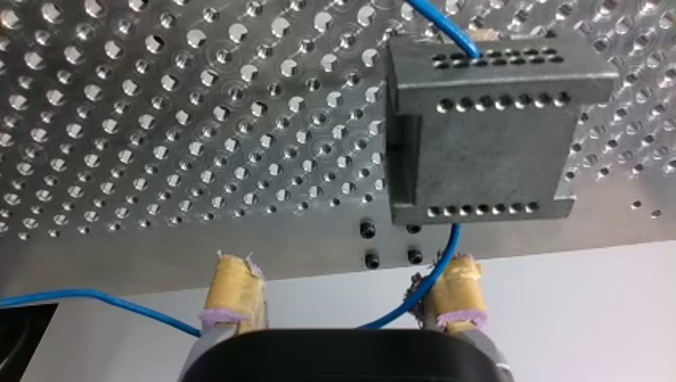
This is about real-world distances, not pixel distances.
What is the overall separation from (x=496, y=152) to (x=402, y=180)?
26 millimetres

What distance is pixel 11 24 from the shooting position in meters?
0.218

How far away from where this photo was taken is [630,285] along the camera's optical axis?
691 mm

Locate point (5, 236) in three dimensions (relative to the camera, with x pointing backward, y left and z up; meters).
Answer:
(-0.307, 0.214, -0.020)

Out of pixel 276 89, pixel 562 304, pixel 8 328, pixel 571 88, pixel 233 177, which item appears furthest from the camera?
pixel 8 328

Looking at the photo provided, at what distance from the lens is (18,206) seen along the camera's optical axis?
11.43 inches

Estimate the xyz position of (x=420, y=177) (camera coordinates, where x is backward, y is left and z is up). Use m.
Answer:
(-0.114, -0.019, 0.006)

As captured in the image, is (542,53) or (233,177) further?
(233,177)

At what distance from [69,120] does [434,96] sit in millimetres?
223

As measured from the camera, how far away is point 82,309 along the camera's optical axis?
34.69 inches

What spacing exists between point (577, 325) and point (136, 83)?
652 mm

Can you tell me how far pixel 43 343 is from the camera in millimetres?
847

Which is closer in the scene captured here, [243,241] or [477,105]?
[477,105]

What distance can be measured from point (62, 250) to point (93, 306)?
0.643m

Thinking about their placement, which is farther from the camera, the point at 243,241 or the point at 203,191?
the point at 243,241

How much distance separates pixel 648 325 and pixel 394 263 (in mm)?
524

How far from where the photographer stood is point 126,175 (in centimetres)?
27.8

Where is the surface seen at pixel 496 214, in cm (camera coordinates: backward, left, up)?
(-12.2, -4.0, -0.2)

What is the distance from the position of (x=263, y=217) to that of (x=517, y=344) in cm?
51.5

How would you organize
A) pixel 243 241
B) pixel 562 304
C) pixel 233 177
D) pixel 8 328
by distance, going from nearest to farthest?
pixel 233 177 < pixel 243 241 < pixel 562 304 < pixel 8 328

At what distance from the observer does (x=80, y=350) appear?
818 millimetres

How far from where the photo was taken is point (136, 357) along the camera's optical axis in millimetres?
789

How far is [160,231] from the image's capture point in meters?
0.307
